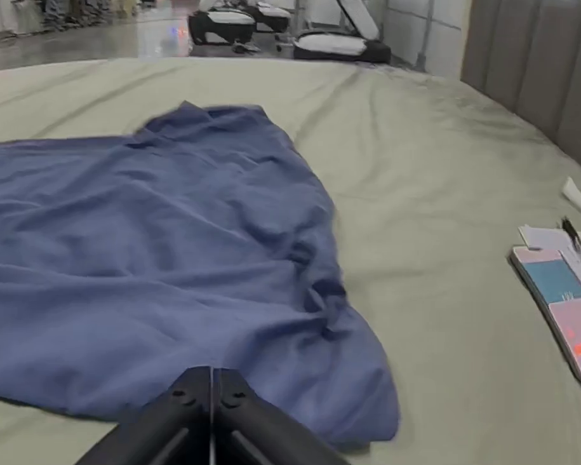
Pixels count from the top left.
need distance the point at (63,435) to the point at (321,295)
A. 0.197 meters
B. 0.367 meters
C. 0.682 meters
A.
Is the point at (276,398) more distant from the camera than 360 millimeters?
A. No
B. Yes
A.
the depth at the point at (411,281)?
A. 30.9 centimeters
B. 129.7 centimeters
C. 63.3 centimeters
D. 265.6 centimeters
A.
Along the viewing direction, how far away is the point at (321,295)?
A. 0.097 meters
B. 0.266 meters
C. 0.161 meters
B.
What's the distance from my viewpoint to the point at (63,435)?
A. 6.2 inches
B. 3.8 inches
A.
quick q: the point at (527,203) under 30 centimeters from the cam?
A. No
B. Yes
A.
